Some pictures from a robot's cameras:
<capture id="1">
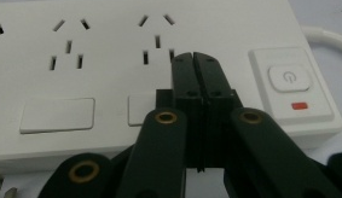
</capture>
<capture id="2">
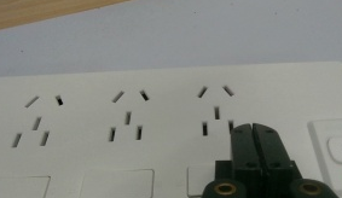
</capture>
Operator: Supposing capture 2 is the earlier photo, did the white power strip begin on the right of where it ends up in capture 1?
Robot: yes
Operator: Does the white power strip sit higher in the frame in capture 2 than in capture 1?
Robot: no
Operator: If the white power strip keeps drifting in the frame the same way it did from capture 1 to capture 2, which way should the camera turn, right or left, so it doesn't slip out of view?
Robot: right
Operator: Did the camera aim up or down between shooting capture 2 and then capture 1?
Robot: down
